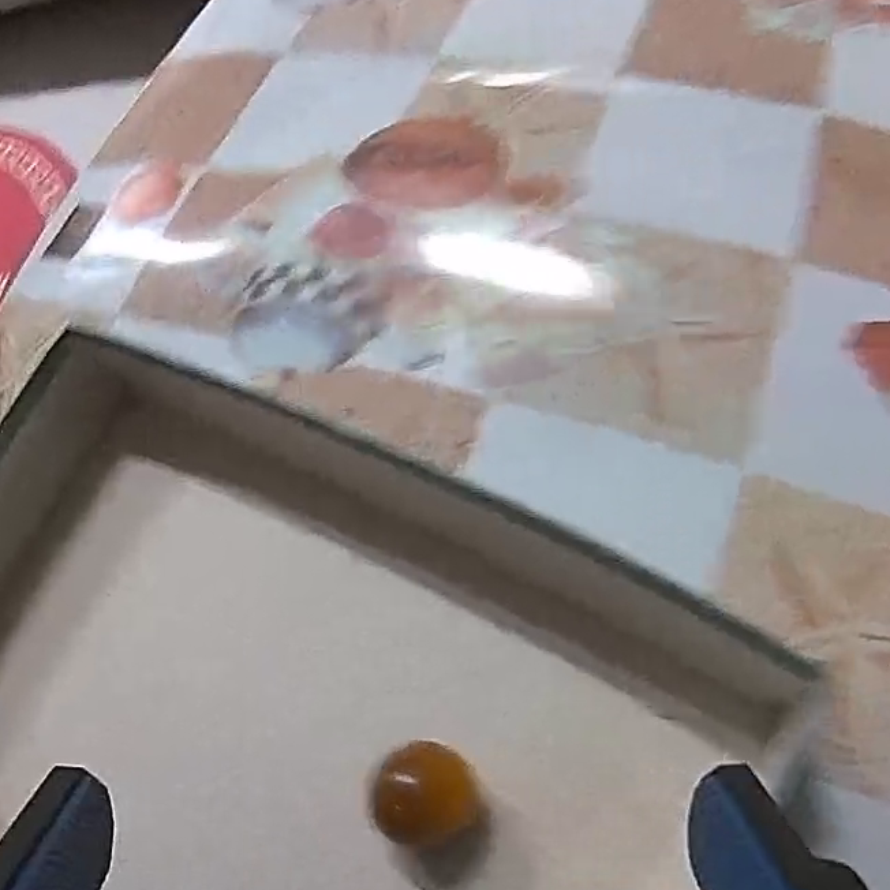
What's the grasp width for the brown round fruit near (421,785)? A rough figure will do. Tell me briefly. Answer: About 0.02 m, judging by the image.
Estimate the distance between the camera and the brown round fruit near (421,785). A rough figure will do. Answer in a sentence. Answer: The camera is 0.16 m from the brown round fruit near (421,785).
